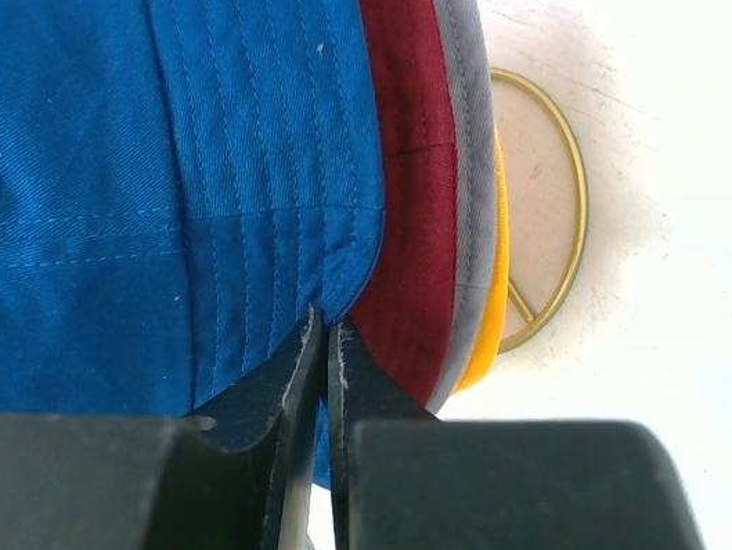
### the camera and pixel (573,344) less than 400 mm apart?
Yes

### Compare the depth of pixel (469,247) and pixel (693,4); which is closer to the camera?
Pixel (469,247)

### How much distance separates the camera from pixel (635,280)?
Approx. 208 mm

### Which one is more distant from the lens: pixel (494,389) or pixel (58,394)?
Pixel (494,389)

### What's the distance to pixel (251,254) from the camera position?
Approx. 130 mm

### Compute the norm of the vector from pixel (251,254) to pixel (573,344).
Approx. 158 mm

